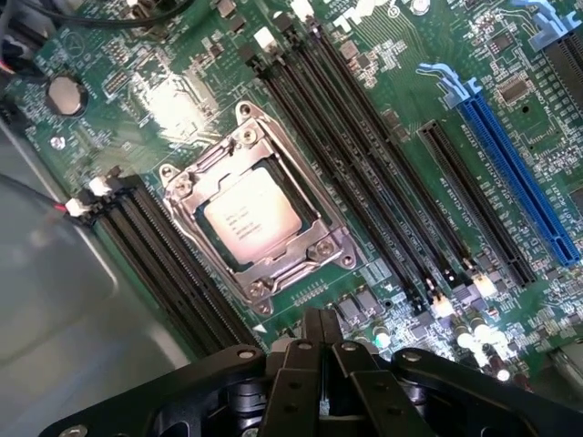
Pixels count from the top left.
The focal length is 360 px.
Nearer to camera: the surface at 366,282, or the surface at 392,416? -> the surface at 392,416
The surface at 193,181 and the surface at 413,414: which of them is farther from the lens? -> the surface at 193,181
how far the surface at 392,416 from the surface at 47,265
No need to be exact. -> 7 inches
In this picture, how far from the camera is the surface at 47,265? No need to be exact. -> 7 inches
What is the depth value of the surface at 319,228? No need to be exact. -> 7 inches
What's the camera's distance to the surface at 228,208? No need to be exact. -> 7 inches
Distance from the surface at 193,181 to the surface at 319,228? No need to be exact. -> 3 inches
